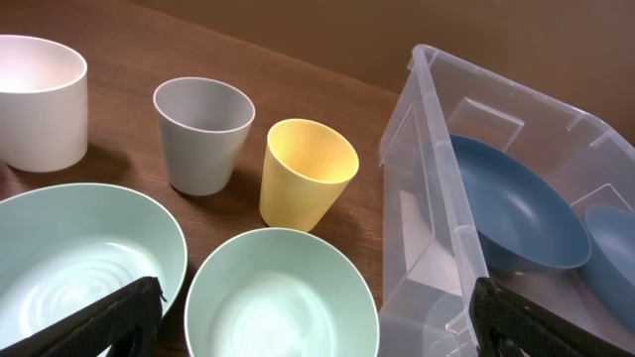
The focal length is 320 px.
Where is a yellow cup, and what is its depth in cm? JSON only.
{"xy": [312, 162], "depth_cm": 30.2}
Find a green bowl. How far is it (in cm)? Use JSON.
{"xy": [281, 303], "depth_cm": 24.3}
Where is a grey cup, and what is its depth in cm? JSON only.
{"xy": [205, 112], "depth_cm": 29.5}
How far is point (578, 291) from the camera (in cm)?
36.4
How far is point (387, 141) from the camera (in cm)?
42.3
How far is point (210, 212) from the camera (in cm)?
28.4
